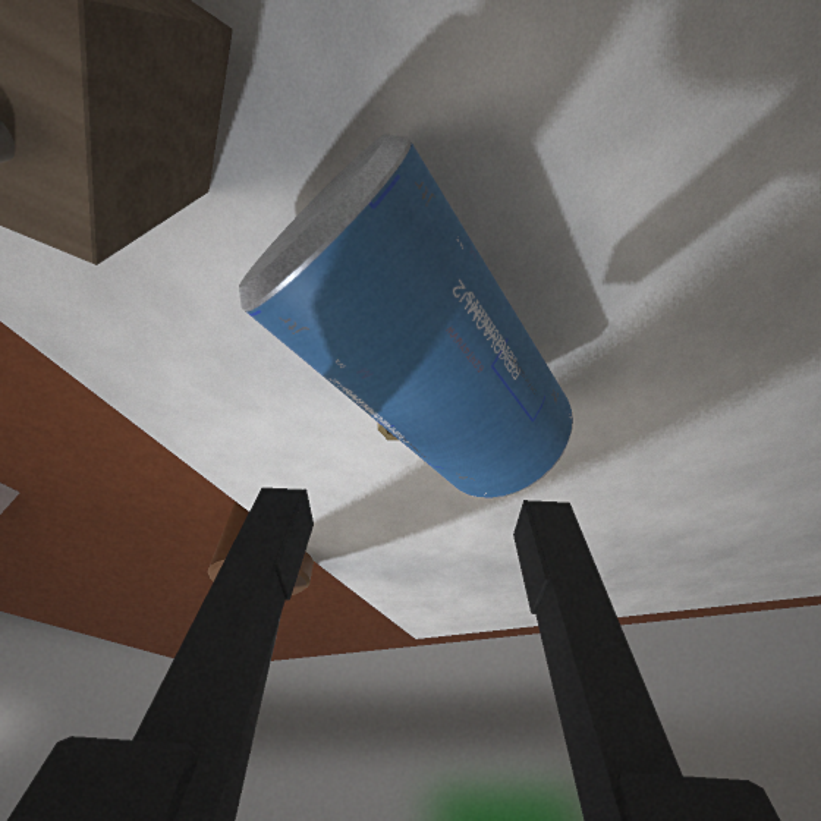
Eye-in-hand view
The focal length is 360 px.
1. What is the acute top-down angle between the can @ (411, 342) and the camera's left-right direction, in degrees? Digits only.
53
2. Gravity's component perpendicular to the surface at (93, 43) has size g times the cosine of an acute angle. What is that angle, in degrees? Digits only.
89
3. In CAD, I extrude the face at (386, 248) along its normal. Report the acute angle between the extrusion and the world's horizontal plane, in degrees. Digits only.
55
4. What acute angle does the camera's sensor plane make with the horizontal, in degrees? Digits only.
44
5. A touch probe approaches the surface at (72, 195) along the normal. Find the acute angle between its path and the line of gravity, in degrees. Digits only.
0
